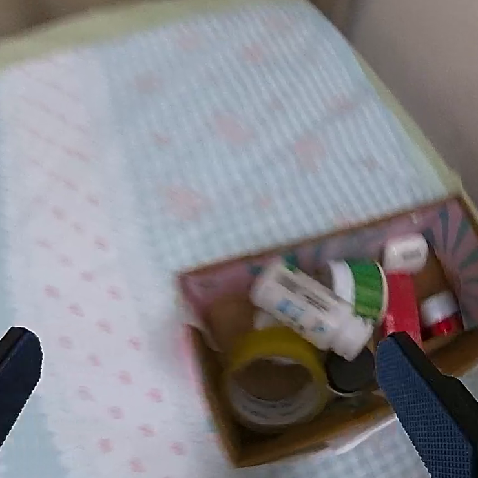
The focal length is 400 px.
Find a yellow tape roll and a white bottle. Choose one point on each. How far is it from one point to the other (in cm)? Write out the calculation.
Yellow tape roll: pixel (276, 382), depth ≈ 36.6 cm
White bottle: pixel (301, 303), depth ≈ 31.8 cm
Gap in the image plane ≈ 9.1 cm
Depth gap = 36.6 − 31.8 = 4.8 cm
Distance = √(gap in the image plane² + depth gap²) = √(9.1² + 4.8²) = 10.3 cm
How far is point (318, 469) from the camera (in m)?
0.326
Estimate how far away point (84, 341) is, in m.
0.388
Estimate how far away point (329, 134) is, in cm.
51.0
